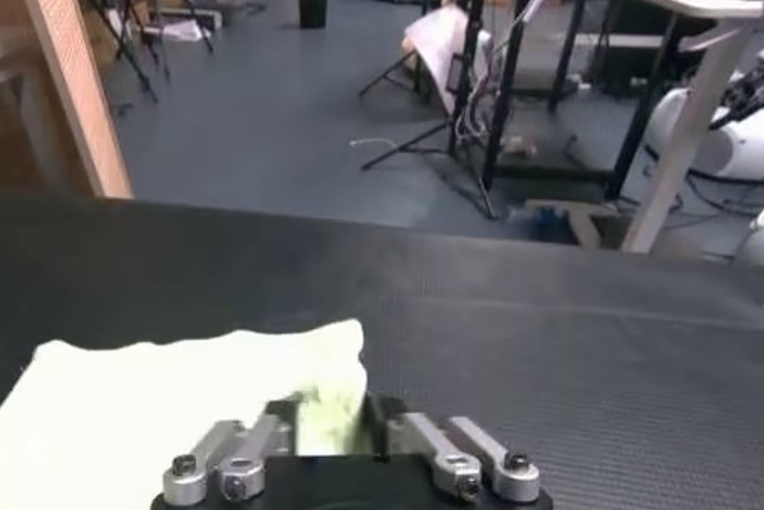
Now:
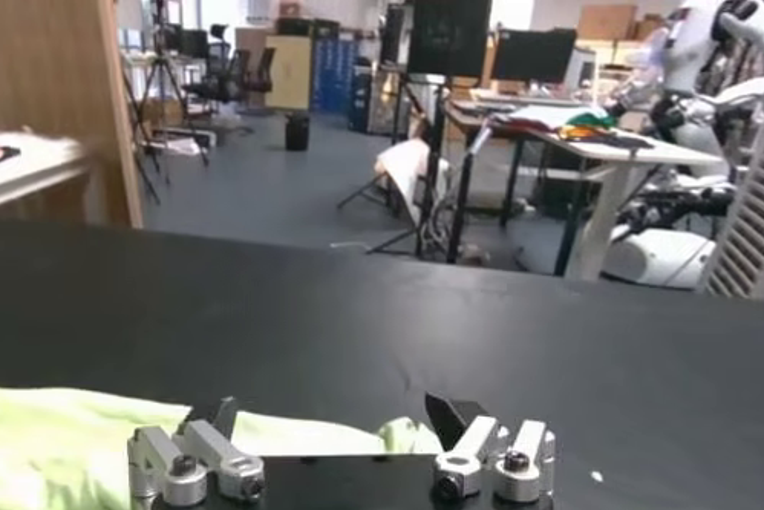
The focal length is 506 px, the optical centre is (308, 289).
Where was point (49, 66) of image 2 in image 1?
out of view
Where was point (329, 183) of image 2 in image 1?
[350, 66]
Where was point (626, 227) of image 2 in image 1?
[725, 111]
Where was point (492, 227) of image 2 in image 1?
[539, 112]
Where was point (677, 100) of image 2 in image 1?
out of view
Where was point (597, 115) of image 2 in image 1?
out of view
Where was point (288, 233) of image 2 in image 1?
[302, 130]
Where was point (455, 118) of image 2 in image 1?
out of view
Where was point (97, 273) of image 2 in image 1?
out of view
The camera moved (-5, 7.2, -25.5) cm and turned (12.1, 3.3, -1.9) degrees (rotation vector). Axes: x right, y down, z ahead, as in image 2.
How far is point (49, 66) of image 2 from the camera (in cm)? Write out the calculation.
Match in image 1: out of view, so can't triangulate
Depth by eye ≈ 138.7 cm
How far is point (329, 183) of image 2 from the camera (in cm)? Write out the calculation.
Match in image 1: (350, 66)
Lens distortion: small
Without the rotation = (350, 66) rotated by (-12.1, -3.3, 1.9) degrees = (324, 186)
Shift in x = 324 - 329 = -5 px, too small to triangulate
Depth by eye ≈ 400.7 cm
